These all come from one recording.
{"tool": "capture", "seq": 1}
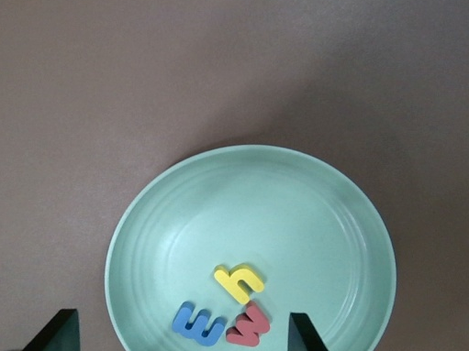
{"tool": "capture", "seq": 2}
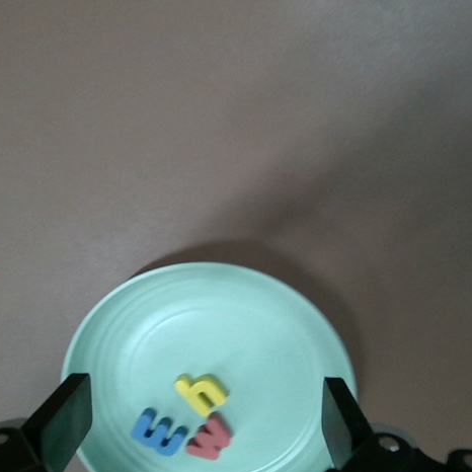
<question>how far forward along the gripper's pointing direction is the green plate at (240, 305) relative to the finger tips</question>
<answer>The green plate at (240, 305): 0.109 m.</answer>
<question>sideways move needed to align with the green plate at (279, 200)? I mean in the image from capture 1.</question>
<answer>0.061 m right, roughly.</answer>
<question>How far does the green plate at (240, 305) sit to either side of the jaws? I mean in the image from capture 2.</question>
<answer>About 0.015 m right, I think.</answer>
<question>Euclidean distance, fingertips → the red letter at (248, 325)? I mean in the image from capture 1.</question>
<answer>That's about 0.118 m.</answer>
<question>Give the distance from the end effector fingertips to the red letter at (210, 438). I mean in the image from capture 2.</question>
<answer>About 0.146 m.</answer>
